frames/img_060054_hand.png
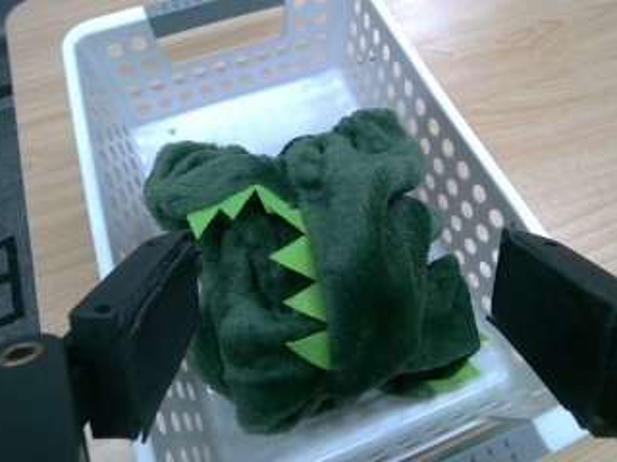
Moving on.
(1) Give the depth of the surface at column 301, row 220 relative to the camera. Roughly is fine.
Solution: 0.17 metres
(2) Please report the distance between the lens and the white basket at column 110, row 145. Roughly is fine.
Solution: 0.22 metres
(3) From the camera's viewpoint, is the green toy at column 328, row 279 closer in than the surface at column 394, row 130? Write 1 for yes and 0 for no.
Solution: 1
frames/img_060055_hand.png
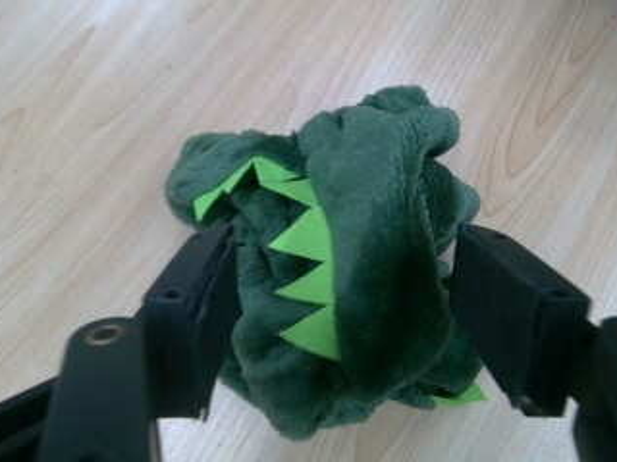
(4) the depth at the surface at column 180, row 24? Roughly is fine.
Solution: 0.27 metres
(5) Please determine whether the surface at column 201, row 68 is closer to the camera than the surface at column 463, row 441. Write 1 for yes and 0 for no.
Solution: 0
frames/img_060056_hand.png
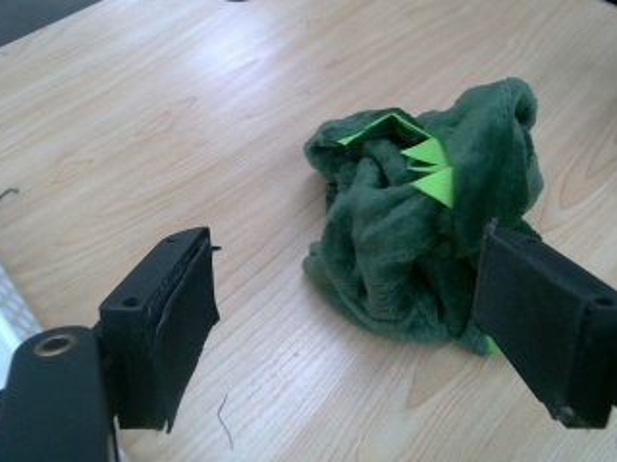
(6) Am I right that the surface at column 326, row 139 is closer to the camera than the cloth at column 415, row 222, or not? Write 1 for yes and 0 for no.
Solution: 0
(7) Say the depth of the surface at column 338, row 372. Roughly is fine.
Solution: 0.24 metres
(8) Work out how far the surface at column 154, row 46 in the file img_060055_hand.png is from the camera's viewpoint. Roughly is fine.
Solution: 0.27 metres
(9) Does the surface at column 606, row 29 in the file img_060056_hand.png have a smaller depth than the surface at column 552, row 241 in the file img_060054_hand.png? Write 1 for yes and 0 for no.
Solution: 0
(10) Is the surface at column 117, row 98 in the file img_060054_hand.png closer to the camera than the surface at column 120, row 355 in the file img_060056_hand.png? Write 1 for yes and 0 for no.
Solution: 0
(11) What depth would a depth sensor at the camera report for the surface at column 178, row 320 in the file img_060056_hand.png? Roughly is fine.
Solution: 0.08 metres
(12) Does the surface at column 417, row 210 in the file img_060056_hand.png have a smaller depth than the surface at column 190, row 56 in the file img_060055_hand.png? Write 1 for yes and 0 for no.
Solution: 1
